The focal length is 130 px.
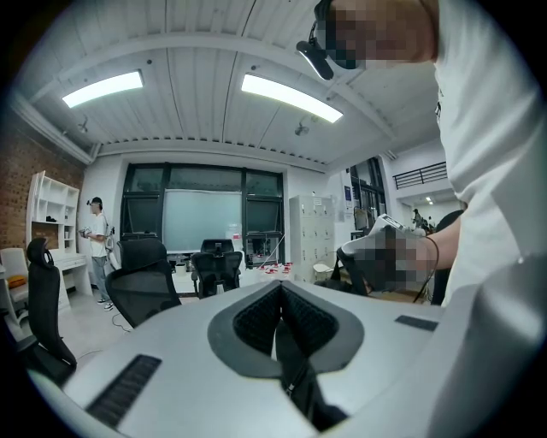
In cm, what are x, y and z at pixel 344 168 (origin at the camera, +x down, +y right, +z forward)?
(-123.7, 172.7, 290.0)

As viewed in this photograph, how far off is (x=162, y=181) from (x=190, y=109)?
153.1 cm

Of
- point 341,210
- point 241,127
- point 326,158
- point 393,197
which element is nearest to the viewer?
point 241,127

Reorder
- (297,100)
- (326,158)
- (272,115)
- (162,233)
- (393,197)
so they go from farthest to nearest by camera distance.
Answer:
(393,197)
(326,158)
(162,233)
(272,115)
(297,100)

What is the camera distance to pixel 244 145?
244.2cm

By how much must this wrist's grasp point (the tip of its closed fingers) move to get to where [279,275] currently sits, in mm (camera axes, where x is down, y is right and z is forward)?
(924, 47, 1969)

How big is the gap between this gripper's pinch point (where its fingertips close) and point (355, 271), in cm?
16.9

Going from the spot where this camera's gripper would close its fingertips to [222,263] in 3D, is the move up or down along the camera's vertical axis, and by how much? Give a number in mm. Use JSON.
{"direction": "down", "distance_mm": 427}

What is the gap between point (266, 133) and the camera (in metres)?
2.084

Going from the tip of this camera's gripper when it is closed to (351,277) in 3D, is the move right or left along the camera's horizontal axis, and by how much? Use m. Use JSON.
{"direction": "right", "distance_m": 0.131}

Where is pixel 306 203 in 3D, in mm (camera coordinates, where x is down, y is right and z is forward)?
(-297, 600, 2487)

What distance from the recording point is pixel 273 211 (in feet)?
10.125

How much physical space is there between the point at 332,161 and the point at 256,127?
7.096 feet

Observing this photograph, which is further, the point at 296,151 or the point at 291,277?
the point at 296,151

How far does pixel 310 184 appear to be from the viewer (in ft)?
10.375

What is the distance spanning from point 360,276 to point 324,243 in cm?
256.2

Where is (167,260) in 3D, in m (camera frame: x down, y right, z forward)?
(0.874, -2.227, 2.145)

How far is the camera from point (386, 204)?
5.516 metres

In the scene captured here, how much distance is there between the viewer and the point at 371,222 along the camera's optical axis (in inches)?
146.14

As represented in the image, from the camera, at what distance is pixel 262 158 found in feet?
8.599

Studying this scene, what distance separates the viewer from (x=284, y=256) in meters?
2.974

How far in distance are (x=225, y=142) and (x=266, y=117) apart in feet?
3.381

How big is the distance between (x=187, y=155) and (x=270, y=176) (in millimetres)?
1913

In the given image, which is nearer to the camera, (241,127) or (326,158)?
(241,127)

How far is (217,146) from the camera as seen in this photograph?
2232 mm

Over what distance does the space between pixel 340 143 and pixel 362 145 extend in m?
0.530

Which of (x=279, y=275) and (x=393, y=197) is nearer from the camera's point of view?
(x=279, y=275)
